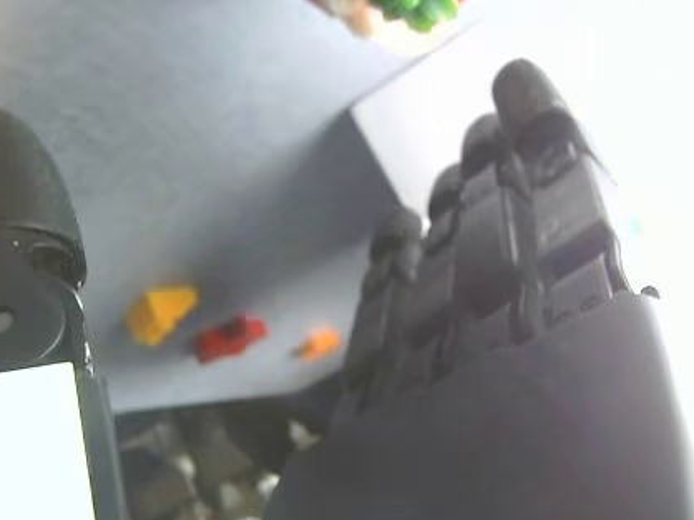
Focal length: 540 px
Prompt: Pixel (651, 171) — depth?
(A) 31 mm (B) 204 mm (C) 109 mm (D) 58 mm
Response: B

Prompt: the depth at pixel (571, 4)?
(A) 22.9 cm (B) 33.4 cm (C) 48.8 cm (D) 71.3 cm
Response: A

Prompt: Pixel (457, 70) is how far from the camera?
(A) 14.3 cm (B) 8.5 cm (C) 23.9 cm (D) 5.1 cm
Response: C

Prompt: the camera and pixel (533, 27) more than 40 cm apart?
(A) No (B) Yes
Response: A

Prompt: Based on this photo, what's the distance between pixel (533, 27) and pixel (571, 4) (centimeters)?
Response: 1.8 cm

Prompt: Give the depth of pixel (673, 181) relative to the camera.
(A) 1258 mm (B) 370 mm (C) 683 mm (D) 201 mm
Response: D

